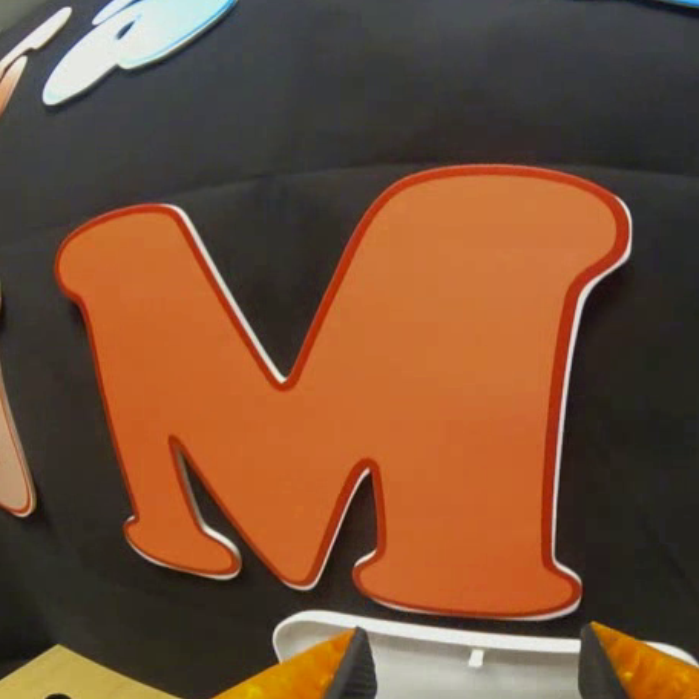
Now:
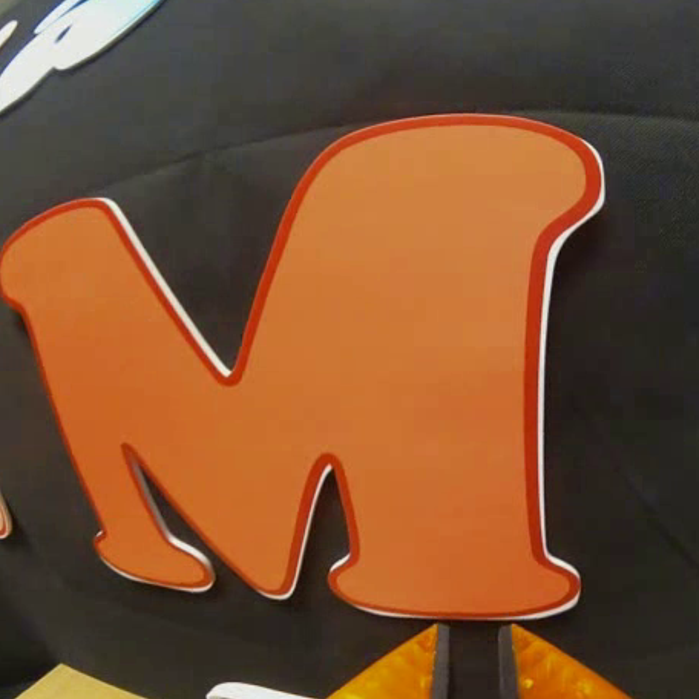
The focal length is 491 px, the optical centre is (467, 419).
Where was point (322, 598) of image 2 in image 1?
[342, 591]
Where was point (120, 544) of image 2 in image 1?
[150, 530]
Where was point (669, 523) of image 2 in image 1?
[665, 540]
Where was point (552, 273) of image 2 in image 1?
[580, 315]
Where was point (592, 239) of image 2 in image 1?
[617, 283]
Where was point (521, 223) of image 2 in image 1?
[556, 270]
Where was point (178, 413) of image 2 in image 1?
[229, 412]
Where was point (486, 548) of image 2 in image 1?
[501, 553]
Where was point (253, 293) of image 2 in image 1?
[314, 310]
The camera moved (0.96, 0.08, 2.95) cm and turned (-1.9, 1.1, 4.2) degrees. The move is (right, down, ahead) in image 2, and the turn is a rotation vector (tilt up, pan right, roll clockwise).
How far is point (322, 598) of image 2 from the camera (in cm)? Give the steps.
In image 1: (342, 591)
Lens distortion: too large to triangulate
Estimated depth ≈ 27.4 cm
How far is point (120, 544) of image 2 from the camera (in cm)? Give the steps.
In image 1: (150, 530)
Lens distortion: too large to triangulate
Estimated depth ≈ 27.2 cm
